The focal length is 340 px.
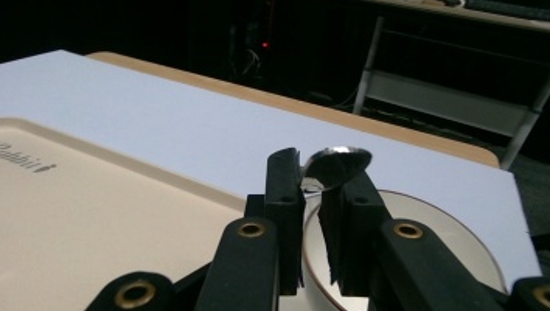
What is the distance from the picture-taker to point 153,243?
0.909ft

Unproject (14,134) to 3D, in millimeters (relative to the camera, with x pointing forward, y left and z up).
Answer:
(393, 301, 24)

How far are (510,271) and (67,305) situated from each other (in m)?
0.352

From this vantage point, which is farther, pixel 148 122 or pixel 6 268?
pixel 148 122

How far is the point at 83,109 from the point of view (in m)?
0.457

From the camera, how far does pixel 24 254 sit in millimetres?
262

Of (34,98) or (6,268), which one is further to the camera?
(34,98)

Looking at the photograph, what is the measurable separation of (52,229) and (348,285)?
0.946 feet

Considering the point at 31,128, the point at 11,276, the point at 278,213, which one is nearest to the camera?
the point at 278,213

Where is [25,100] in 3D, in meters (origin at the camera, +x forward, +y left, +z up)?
(0.467, 0.341, 0.075)

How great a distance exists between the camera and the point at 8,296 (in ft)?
0.765

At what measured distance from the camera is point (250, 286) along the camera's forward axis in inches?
2.23

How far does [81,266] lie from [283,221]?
239mm

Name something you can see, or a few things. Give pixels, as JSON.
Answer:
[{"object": "saucer", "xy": [463, 243]}]

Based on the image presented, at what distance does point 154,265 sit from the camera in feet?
0.850

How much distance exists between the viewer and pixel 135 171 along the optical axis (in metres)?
0.350

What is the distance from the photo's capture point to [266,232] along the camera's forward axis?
7.2cm
